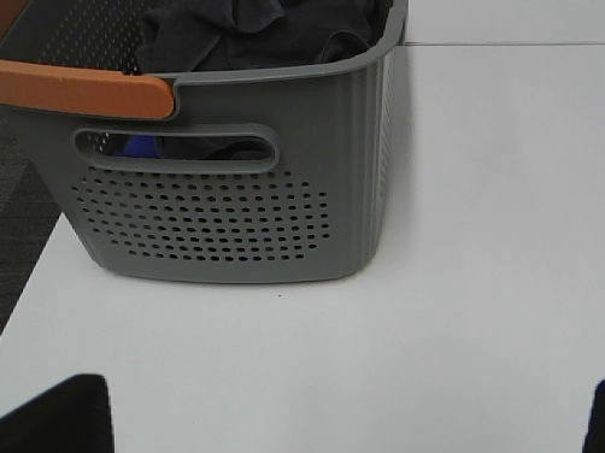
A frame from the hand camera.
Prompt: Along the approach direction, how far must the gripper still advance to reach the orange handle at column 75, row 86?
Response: Close to 20.6 centimetres.

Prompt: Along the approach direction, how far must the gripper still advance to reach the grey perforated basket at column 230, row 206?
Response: Close to 25.4 centimetres.

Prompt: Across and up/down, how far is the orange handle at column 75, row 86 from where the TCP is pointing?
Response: Go 13.4 centimetres left and 4.9 centimetres up.

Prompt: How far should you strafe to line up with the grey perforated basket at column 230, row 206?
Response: My estimate is 7.3 centimetres left.

